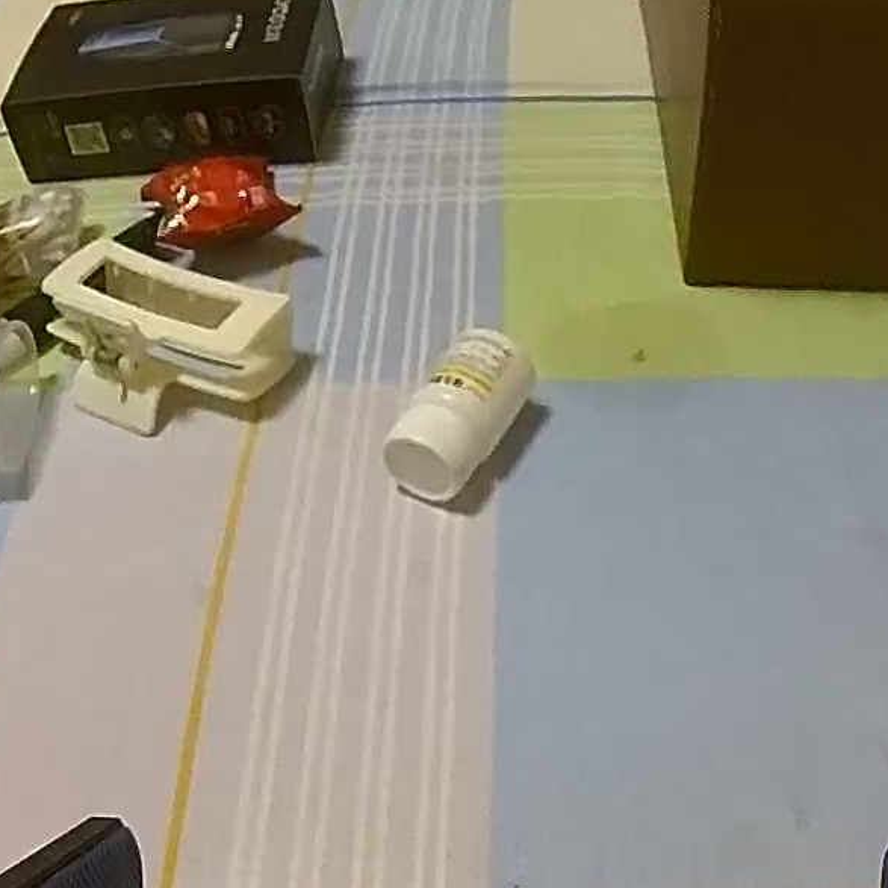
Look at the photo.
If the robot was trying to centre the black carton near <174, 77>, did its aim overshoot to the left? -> no
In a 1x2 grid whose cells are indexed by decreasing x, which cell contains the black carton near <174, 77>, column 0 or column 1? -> column 1
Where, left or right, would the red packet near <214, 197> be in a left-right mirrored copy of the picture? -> right
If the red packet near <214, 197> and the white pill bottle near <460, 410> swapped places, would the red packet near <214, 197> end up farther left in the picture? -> no
